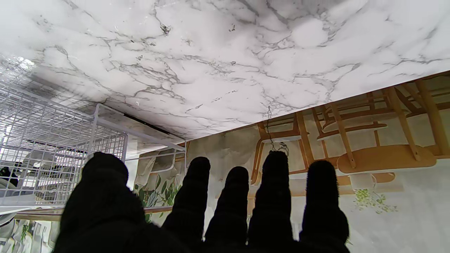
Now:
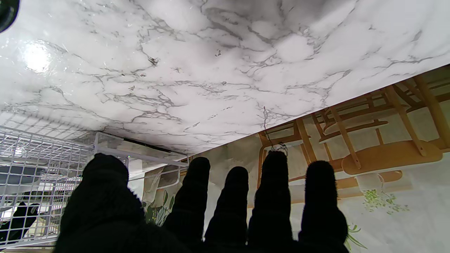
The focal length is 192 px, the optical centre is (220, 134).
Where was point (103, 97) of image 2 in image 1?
[108, 65]
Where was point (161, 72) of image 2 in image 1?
[171, 43]
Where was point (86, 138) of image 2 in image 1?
[86, 110]
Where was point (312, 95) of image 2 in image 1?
[319, 86]
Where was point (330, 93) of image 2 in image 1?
[337, 87]
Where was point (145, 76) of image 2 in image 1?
[154, 46]
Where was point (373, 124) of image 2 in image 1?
[372, 126]
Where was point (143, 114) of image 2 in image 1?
[147, 88]
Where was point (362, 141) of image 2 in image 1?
[360, 142]
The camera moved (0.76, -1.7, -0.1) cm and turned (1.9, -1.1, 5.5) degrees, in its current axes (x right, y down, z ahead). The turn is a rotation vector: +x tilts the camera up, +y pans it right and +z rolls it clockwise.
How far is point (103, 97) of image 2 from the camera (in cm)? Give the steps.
Same point in image 1: (108, 65)
Lens distortion: small
With the camera's turn undone = (108, 65) rotated by (-1.9, 1.1, -5.5) degrees = (108, 83)
Parallax in y = 83 - 97 = -14 px
Pixels from centre = 83 - 134 = -51 px
Depth = (focal length * move down - pixels from centre * move ahead) / parallax = (192 * (-1.7) - (-51) * (-0.1)) / (-14) = (-326.4 - 5.1) / (-14) = -331.5 / (-14) = 23.7 cm
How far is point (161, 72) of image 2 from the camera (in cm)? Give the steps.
Same point in image 1: (171, 43)
Lens distortion: small
With the camera's turn undone = (171, 43) rotated by (-1.9, 1.1, -5.5) degrees = (168, 56)
Parallax in y = 56 - 72 = -16 px
Pixels from centre = 56 - 134 = -78 px
Depth = (focal length * move down - pixels from centre * move ahead) / parallax = (192 * (-1.7) - (-78) * (-0.1)) / (-16) = (-326.4 - 7.8) / (-16) = -334.2 / (-16) = 20.9 cm
